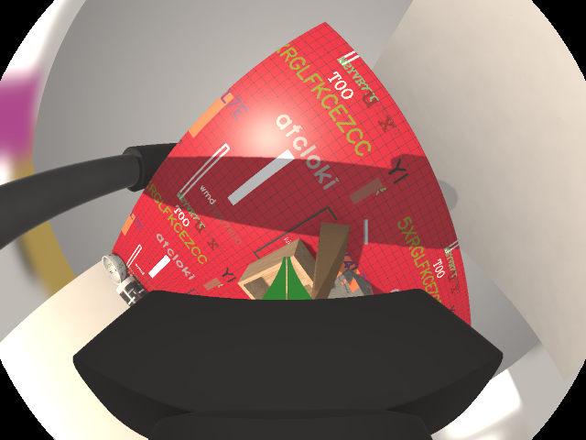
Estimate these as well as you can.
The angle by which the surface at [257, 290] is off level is 90°.
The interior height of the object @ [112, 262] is 0.033 meters.
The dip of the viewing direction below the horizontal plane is 68°.
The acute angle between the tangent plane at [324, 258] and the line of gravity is 0°.
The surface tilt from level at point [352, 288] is 58°.
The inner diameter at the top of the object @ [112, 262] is 0.087 meters.
